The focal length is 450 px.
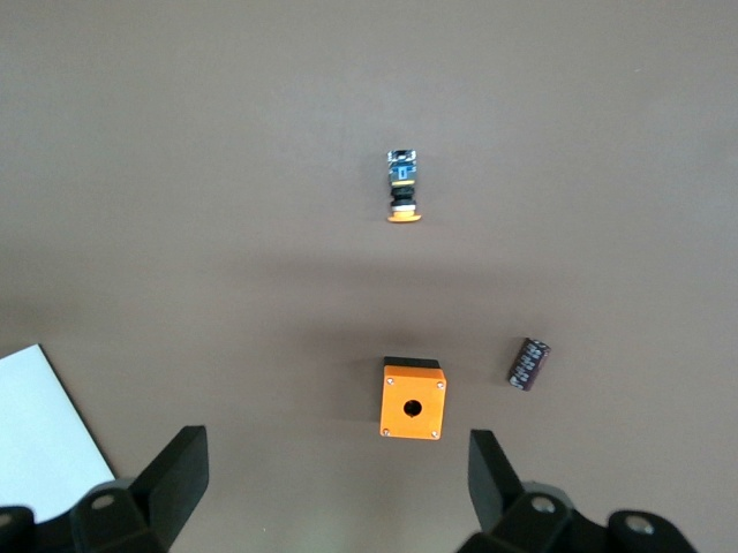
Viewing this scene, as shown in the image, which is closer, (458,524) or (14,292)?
(14,292)

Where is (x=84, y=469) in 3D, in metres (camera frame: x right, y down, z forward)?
(-0.374, 0.250, 0.576)

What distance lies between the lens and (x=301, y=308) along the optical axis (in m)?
0.567

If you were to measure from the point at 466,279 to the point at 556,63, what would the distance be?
268 millimetres

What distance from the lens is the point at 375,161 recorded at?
529 mm

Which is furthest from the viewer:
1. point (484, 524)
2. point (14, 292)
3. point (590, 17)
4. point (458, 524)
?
point (458, 524)

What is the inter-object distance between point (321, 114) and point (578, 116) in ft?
0.981

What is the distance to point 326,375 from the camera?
1.921 feet

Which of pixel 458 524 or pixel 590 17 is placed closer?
pixel 590 17

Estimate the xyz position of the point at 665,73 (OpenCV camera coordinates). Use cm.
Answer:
(33.6, -23.5, 50.5)

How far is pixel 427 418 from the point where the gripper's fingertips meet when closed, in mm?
387

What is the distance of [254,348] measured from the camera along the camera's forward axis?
1.899ft

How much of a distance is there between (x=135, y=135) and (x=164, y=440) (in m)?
0.402

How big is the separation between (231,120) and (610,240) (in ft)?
1.571

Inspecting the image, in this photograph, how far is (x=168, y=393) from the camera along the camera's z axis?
59.3cm

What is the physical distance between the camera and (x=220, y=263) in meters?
0.556

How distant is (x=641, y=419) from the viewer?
1.947ft

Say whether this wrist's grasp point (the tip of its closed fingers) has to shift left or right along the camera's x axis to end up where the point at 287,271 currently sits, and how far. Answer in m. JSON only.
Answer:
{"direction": "left", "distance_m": 0.094}

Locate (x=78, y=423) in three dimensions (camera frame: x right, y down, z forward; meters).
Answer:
(-0.394, 0.195, 0.594)

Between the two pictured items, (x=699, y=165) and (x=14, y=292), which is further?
(x=14, y=292)

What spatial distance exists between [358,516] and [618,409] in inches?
15.24

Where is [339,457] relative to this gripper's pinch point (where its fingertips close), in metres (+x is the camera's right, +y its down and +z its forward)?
(-0.034, 0.187, 0.447)

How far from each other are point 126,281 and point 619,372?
647 mm

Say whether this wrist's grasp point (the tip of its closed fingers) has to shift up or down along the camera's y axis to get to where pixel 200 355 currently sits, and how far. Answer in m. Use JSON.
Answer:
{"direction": "down", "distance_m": 0.041}

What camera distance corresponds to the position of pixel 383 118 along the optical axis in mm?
518

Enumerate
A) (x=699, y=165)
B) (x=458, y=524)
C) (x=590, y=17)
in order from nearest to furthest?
(x=590, y=17), (x=699, y=165), (x=458, y=524)

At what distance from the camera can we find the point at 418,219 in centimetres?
54.2
